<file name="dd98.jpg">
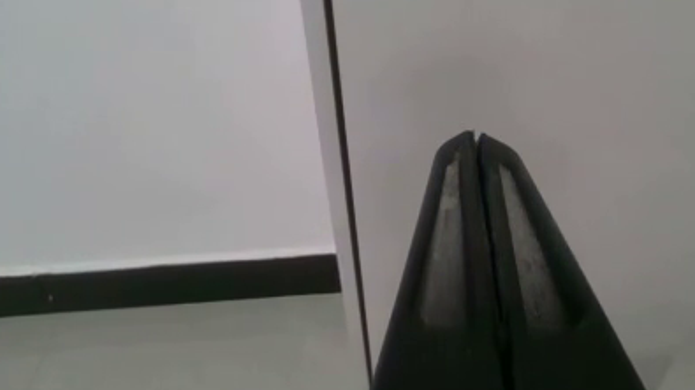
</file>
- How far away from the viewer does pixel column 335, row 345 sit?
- 72.6cm.
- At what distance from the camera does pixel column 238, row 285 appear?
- 76.9cm.
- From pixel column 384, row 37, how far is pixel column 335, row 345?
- 55.2cm.
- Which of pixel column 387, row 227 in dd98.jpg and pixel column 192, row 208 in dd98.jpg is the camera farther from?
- Pixel column 192, row 208 in dd98.jpg.
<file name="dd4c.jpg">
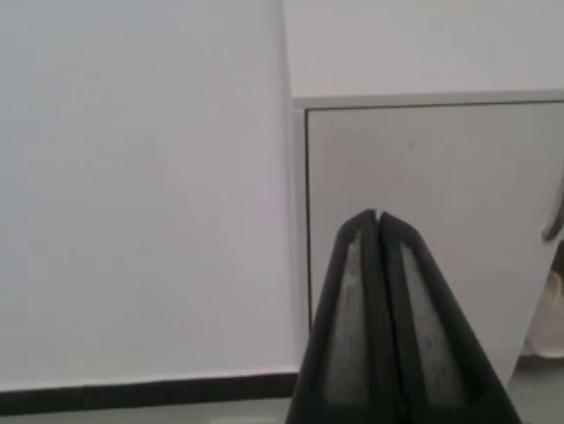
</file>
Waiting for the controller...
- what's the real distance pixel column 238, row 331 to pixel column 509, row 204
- 61.9cm.
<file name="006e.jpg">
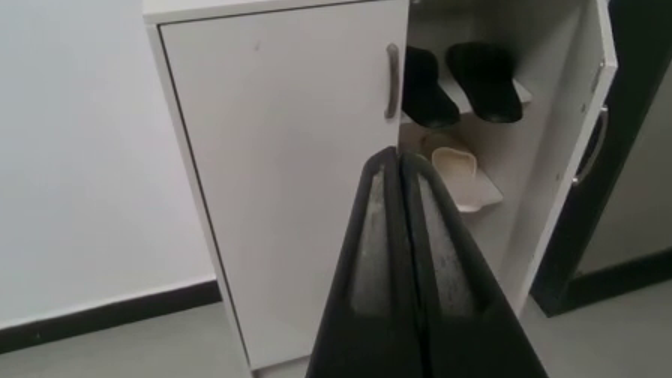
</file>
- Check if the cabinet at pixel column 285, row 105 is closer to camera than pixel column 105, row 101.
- Yes.
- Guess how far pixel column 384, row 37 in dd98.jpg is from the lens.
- 23.4cm.
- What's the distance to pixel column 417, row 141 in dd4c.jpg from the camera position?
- 44.6cm.
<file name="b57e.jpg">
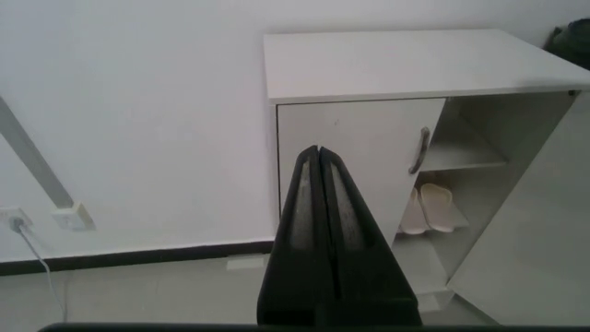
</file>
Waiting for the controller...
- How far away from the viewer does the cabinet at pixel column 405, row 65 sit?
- 48.3cm.
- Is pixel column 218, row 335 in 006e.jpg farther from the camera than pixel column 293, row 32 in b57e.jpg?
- Yes.
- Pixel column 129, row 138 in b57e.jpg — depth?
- 73.6cm.
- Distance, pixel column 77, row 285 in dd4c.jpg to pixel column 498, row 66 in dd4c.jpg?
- 71.9cm.
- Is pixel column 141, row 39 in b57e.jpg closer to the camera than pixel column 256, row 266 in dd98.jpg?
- Yes.
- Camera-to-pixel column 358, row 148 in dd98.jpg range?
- 27.1cm.
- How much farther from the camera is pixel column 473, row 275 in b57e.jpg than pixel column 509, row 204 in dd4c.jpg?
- 29.3cm.
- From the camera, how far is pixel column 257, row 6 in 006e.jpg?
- 44.6cm.
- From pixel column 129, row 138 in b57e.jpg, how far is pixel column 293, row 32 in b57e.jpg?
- 46.4cm.
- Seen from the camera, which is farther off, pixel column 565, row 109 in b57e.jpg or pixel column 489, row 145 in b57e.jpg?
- Pixel column 489, row 145 in b57e.jpg.
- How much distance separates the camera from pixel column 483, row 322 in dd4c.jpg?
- 59.0cm.
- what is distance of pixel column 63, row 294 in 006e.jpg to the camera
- 100.7cm.
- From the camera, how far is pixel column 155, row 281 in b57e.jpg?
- 102.1cm.
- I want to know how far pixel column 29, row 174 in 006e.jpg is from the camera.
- 81.7cm.
